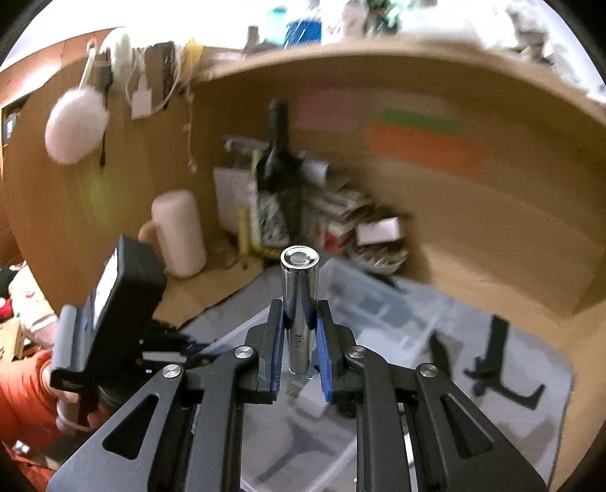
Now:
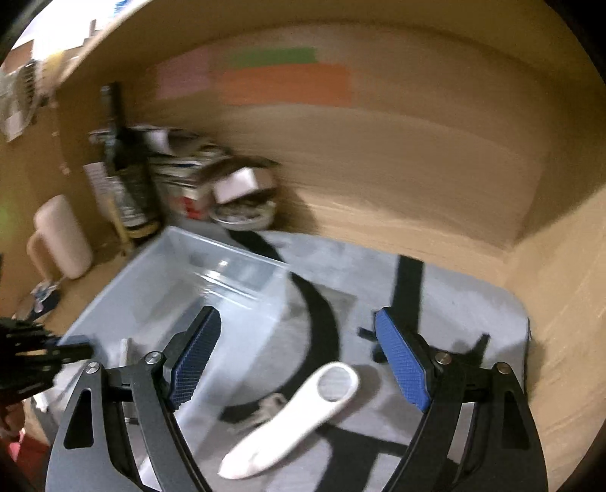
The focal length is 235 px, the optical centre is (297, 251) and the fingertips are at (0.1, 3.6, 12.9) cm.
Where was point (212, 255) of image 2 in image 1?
[360, 290]
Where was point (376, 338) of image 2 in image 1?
[476, 378]
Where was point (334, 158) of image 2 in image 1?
[458, 223]
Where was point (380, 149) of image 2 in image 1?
[494, 222]
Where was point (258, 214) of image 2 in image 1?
[393, 261]
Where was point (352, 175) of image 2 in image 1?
[469, 240]
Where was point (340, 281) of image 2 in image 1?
[452, 329]
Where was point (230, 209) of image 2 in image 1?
[369, 251]
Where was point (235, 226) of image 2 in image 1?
[374, 268]
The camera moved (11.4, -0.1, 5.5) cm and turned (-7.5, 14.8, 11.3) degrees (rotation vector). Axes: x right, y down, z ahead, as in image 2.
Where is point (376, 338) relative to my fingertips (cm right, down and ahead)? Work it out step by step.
In image 1: (476, 378)
Lens distortion: too large to triangulate
Depth by eye ≈ 23.3 cm
Right of the camera ≈ 8.6 cm
Down from the camera ≈ 9.5 cm
Offset = (right, down, depth) - fingertips = (8.6, 9.5, 23.3) - (0.1, 3.6, 12.9) = (8.5, 5.9, 10.4) cm
Between the fingers? no
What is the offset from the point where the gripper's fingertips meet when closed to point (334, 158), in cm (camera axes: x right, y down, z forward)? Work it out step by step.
In image 1: (458, 223)
Lens distortion: too large to triangulate
Depth by eye ≈ 32.6 cm
Right of the camera ≈ 5.5 cm
Down from the camera ≈ -13.9 cm
Offset = (right, down, depth) - fingertips = (5.5, -13.9, 32.6) - (0.1, 3.6, 12.9) = (5.4, -17.5, 19.7) cm
Between the fingers? no
